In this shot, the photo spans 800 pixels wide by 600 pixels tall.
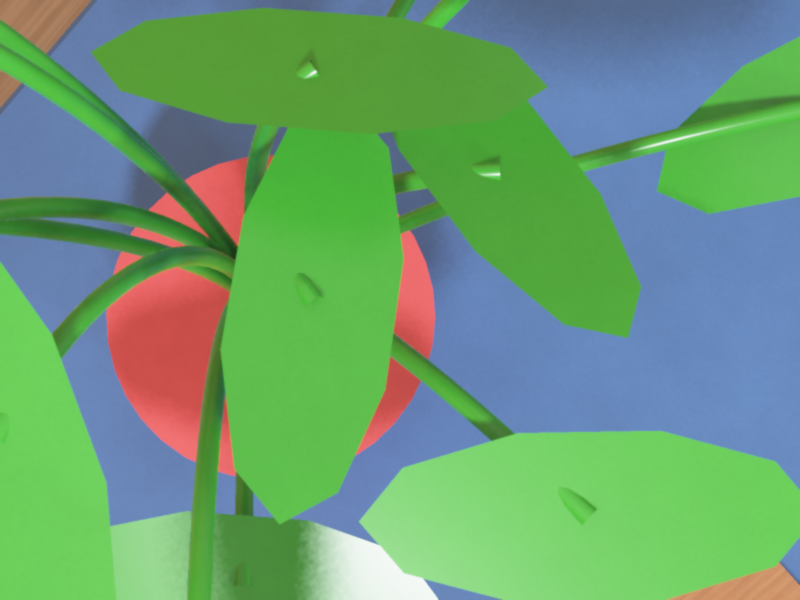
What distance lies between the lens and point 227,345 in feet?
1.42

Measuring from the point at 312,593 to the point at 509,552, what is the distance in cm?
9.0

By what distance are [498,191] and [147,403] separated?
0.19 metres

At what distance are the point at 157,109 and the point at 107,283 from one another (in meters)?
0.31

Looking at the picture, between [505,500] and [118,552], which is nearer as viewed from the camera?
[505,500]

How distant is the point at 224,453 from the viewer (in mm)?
632

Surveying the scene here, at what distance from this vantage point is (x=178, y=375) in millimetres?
636

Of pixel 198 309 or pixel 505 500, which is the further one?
pixel 198 309

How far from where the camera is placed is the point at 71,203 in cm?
44.7

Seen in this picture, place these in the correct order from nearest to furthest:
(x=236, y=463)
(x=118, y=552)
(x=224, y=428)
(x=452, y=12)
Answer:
1. (x=236, y=463)
2. (x=452, y=12)
3. (x=118, y=552)
4. (x=224, y=428)

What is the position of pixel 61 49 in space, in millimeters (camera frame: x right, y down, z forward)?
(-101, -75, 730)

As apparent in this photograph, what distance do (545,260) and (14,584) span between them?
12.1 cm

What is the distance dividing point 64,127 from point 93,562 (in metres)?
0.34

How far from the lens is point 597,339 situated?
2.345 ft

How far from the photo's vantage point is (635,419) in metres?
0.71

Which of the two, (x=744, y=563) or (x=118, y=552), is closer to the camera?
(x=744, y=563)

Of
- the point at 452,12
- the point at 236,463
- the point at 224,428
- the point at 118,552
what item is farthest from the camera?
the point at 224,428

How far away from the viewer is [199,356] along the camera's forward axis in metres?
0.64

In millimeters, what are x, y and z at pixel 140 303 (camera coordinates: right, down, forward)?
(-68, 1, 639)

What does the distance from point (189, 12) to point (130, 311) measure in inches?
5.09

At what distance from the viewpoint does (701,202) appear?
532 mm

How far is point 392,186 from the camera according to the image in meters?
0.45

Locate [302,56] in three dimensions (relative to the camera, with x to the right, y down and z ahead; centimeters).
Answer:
(-1.8, -4.4, 43.9)
